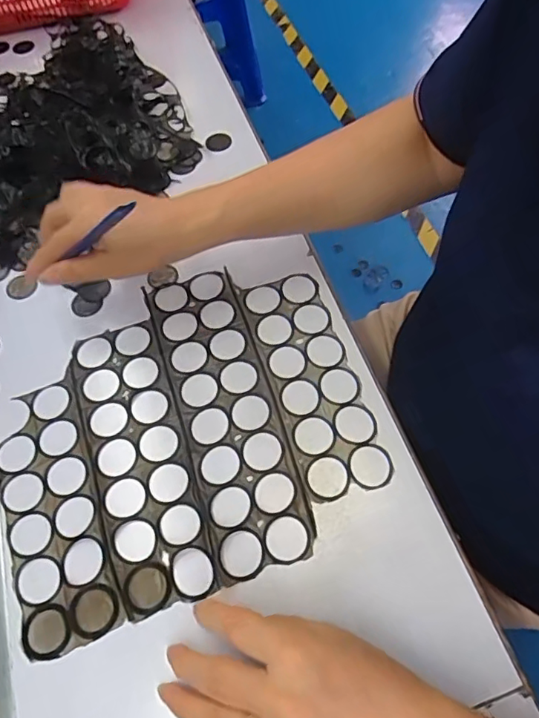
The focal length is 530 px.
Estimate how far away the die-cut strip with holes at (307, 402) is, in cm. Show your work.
Edge pixels: (286, 277), (364, 489)
Actual size ≈ 18.3 cm
Size in the image = √((364 − 286)² + (489 − 277)²) = 226 px
Depth = focal length × actual size / size in the image = 530 × 18.3 / 226 = 42.9 cm
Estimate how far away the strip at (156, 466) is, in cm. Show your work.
Edge pixels: (139, 323), (166, 606)
Actual size ≈ 21.8 cm
Size in the image = √((166 − 139)² + (606 − 323)²) = 284 px
Depth = focal length × actual size / size in the image = 530 × 21.8 / 284 = 40.7 cm
